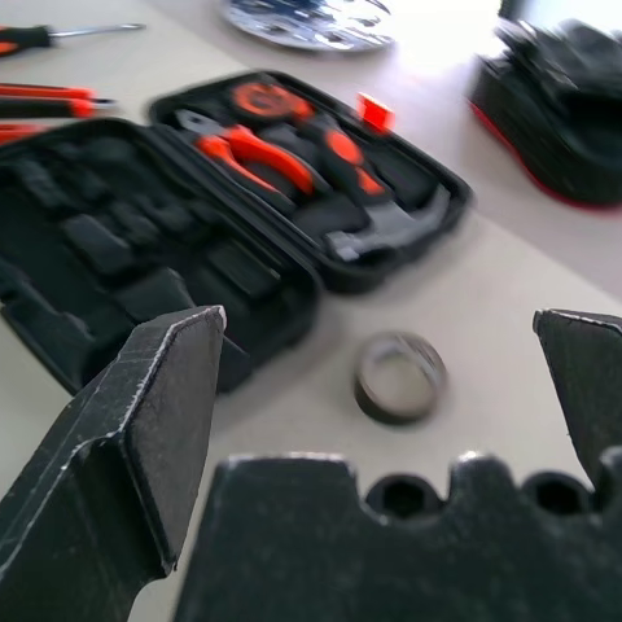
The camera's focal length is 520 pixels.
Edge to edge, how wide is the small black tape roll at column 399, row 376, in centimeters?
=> That'd be about 4.9 cm.
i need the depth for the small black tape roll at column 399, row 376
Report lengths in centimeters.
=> The camera is 26.3 cm from the small black tape roll at column 399, row 376.
